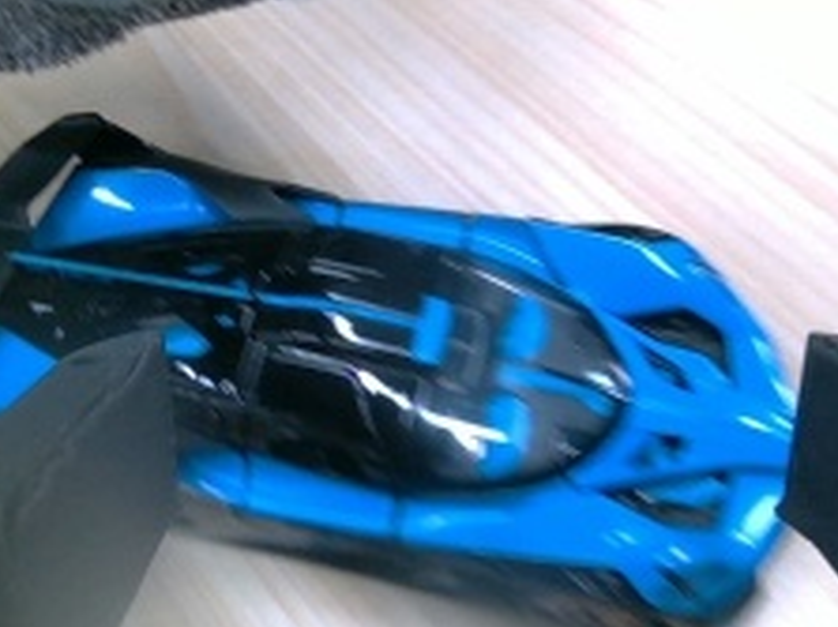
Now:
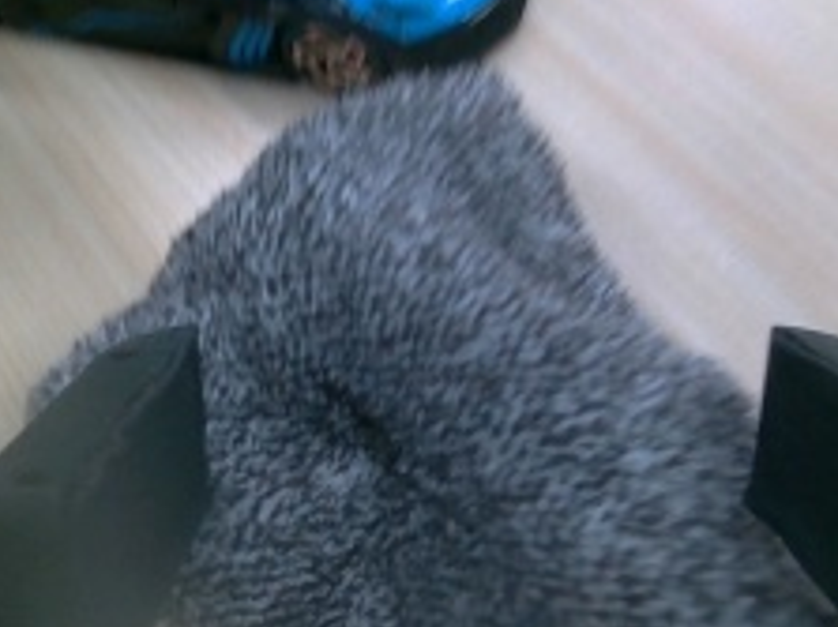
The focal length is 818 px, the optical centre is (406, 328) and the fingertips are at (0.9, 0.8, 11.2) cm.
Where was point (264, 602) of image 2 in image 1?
out of view
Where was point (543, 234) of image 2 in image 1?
out of view
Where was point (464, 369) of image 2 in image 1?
out of view
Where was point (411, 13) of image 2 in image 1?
[702, 571]
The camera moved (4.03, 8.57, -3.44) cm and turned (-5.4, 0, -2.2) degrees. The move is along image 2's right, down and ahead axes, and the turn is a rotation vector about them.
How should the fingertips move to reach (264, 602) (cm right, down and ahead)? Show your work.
Match in image 1: out of view, so can't triangulate
Depth by eye ≈ 8.9 cm
Right of the camera = (x - centre x) * depth / focal length = (264 - 406) * 8.9 / 818 = -1.5 cm
Down from the camera = (y - centre y) * depth / focal length = (602 - 328) * 8.9 / 818 = 3.0 cm
From the fingertips = (right, down, depth) - fingertips = (-1.5, 3.0, 8.9) - (0.9, 0.8, 11.2) = (-2.4, 2.2, -2.3) cm
Would the fingertips close on that exact spot? maybe
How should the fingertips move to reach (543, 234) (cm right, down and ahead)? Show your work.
Match in image 1: out of view, so can't triangulate
Depth by eye ≈ 10.2 cm
Right of the camera = (x - centre x) * depth / focal length = (543 - 406) * 10.2 / 818 = 1.7 cm
Down from the camera = (y - centre y) * depth / focal length = (234 - 328) * 10.2 / 818 = -1.2 cm
From the fingertips = (right, down, depth) - fingertips = (1.7, -1.2, 10.2) - (0.9, 0.8, 11.2) = (0.8, -2.0, -1.0) cm
Would the fingertips close on that exact spot? no
